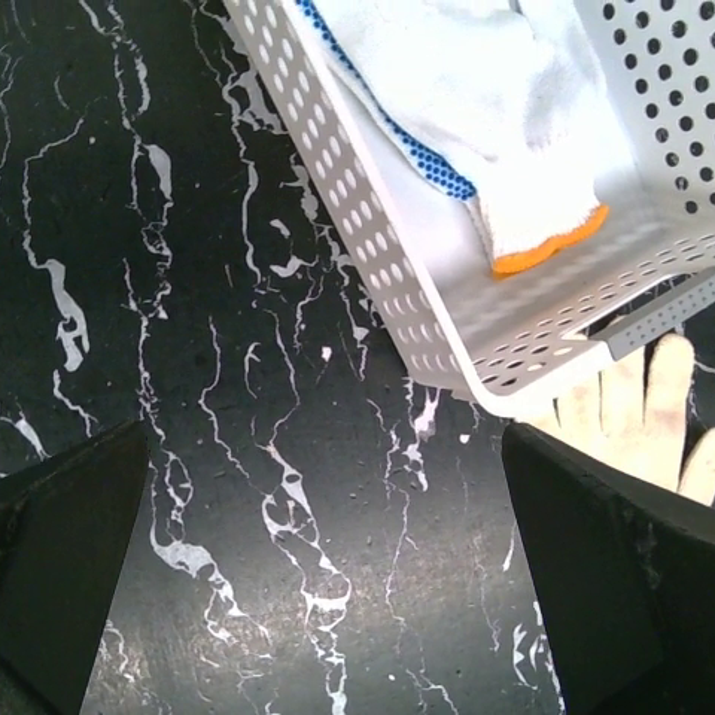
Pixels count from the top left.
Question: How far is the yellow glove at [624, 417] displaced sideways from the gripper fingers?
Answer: 17.4 centimetres to the right, roughly.

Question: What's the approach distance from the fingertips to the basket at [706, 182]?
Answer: 20.0 centimetres.

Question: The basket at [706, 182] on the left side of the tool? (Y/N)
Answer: N

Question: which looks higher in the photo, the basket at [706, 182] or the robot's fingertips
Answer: The basket at [706, 182] is higher in the photo.

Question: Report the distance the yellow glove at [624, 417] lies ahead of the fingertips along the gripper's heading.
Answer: Still 11.4 centimetres.

